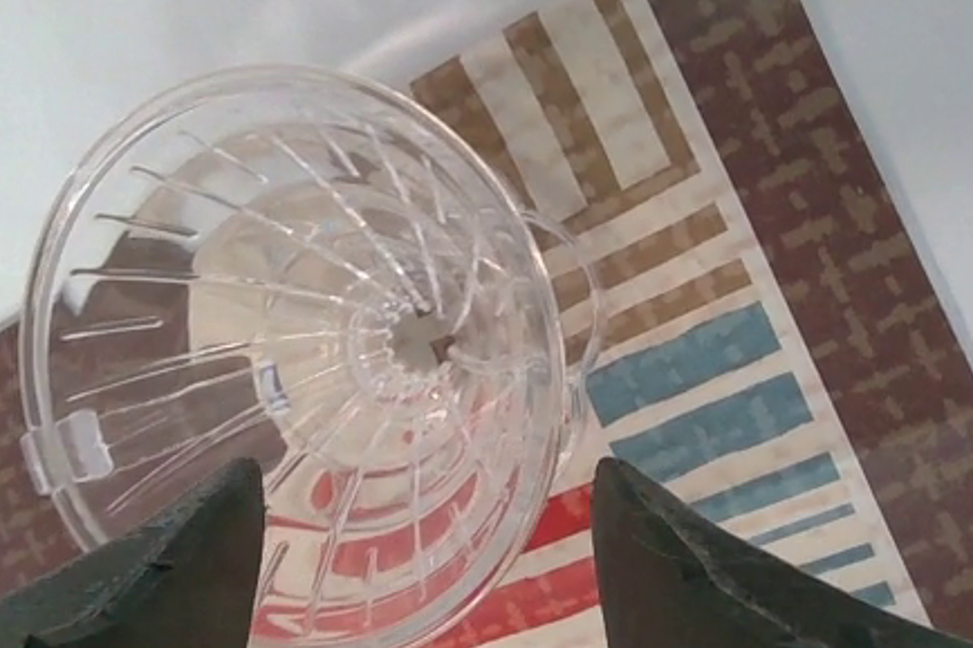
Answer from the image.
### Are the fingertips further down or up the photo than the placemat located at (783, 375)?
down

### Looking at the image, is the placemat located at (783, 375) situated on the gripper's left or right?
right

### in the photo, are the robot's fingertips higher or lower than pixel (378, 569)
higher

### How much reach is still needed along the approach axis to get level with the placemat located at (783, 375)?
44mm

